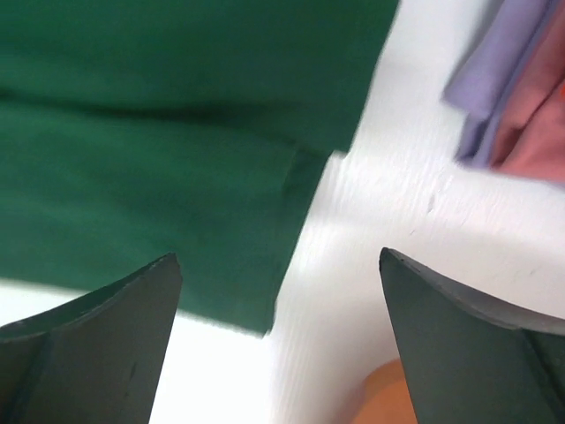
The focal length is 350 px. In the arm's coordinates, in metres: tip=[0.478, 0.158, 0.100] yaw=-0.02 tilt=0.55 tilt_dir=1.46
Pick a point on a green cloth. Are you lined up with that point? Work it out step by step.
Green cloth: at (177, 125)
Going straight down, the gripper lands at: (274, 203)
Offset right in the picture ≈ -0.057 m
Offset up in the picture ≈ 0.050 m
Picture right, in the arm's axes = (cos(yaw), sin(yaw)) = (cos(-0.02), sin(-0.02)) = (1.000, -0.020)
Picture up, in the arm's axes = (-sin(yaw), cos(yaw)) = (0.020, 1.000)
Move = offset right × picture right + offset up × picture up = -0.057 × (1.000, -0.020) + 0.050 × (0.020, 1.000) = (-0.056, 0.051) m
New position = tip + move = (0.478, 0.158) + (-0.056, 0.051) = (0.422, 0.209) m
Distance to move = √((-0.056)² + 0.051²) = 0.076 m
Lined up (within 0.02 m)? 0.076 ≥ 0.02, so no
